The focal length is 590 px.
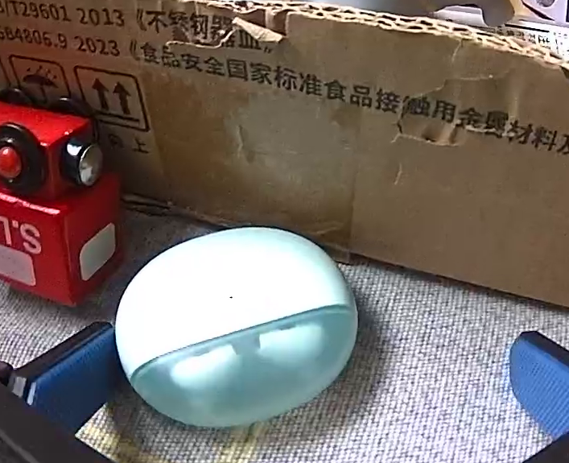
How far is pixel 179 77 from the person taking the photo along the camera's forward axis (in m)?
0.137

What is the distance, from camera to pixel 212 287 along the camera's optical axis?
13.1cm

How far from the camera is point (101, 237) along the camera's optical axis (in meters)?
0.158

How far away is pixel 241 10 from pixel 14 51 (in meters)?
0.074

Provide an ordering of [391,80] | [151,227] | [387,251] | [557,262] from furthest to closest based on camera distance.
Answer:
[151,227]
[387,251]
[557,262]
[391,80]

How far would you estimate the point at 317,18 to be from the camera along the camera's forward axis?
0.366 feet

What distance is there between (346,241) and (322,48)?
0.202 feet

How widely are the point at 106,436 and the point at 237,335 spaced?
5.0cm

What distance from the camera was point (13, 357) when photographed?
15.4 cm

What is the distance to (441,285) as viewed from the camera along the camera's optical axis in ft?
0.544

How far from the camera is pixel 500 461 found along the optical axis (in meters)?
0.135

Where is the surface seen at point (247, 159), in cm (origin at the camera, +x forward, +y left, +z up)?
(15.1, 0.9, 1.8)

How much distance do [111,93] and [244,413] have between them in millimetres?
86

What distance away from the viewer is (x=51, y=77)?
0.501ft

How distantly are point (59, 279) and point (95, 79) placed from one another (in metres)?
0.053

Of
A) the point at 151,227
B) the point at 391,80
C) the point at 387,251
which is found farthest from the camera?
the point at 151,227

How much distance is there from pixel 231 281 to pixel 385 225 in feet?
0.147

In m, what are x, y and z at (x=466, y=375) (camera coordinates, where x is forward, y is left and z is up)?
(0.150, -0.047, -0.038)

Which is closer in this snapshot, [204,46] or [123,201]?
[204,46]

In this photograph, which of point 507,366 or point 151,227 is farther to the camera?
point 151,227

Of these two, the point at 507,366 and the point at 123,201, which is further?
the point at 123,201

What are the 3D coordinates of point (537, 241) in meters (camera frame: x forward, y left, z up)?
(0.137, -0.061, -0.003)

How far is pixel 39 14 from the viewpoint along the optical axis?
0.443 feet
